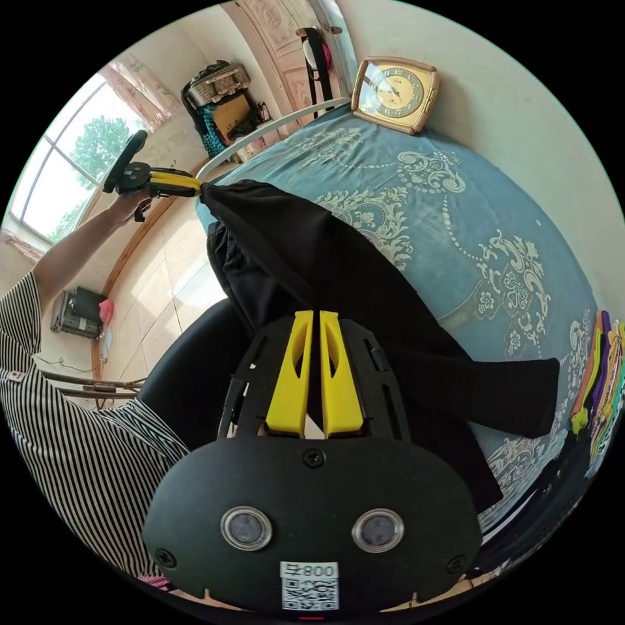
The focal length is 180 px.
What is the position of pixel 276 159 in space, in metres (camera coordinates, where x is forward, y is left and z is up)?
(0.541, 0.152, 0.613)

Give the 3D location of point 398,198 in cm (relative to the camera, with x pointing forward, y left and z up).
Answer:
(39.2, -21.8, 31.5)

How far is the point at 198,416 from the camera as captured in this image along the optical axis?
301 mm

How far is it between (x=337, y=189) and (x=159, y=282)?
1.917m

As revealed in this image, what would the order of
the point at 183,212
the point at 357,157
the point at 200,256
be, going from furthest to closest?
the point at 183,212 → the point at 200,256 → the point at 357,157

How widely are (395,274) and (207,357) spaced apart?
0.417 m

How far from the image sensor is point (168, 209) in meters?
1.899

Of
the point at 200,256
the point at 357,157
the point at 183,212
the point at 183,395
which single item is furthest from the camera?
the point at 183,212

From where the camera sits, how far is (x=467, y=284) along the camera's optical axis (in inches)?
12.01

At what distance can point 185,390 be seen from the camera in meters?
0.306

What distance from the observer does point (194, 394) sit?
31.1 centimetres

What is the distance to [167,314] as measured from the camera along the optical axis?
4.168 ft

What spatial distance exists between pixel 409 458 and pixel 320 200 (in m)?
0.542

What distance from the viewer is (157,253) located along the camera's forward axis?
1.616 meters

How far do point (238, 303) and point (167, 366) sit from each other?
8.47 inches

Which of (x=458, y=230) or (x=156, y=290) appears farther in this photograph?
(x=156, y=290)

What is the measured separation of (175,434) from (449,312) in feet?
1.954

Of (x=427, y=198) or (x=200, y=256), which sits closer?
(x=427, y=198)

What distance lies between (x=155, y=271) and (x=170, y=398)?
2.037 metres

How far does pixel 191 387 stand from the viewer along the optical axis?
31.2cm

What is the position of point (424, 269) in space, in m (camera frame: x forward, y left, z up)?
(0.337, -0.231, 0.103)

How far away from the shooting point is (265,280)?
0.382 metres
